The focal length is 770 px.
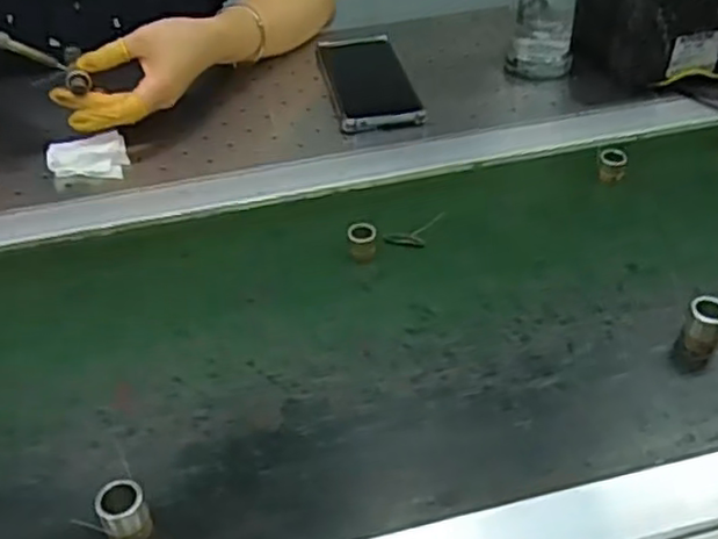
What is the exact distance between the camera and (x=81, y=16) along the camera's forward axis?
0.748 m

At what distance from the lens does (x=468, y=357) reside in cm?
48.3

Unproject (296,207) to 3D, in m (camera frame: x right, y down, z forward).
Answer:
(-0.049, -0.048, 0.596)

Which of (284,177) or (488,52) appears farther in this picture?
(488,52)

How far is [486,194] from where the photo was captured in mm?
608

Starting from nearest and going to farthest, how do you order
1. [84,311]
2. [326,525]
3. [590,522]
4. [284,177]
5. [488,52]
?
[326,525] < [84,311] < [284,177] < [590,522] < [488,52]

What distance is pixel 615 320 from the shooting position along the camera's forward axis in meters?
0.507

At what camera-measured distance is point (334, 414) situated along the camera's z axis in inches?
17.78

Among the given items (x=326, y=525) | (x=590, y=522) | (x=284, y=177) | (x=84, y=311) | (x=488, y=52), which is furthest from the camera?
(x=488, y=52)

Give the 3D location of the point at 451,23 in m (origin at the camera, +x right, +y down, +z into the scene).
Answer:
(0.104, -0.274, 0.863)

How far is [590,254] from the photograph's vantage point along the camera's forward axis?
552mm

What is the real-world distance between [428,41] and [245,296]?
16.44 inches

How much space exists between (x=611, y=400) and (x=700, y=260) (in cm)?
15.7

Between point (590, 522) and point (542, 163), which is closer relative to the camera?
point (542, 163)

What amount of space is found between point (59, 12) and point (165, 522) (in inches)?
21.48

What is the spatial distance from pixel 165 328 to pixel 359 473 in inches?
6.57

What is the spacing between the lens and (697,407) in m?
0.456

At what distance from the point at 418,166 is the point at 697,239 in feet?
0.730

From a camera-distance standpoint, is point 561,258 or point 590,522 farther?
point 590,522

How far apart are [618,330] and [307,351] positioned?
200mm

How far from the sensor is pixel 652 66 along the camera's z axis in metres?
0.707

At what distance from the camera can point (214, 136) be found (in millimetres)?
674

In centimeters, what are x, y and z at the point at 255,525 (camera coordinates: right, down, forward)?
(-5.4, 13.3, 39.8)
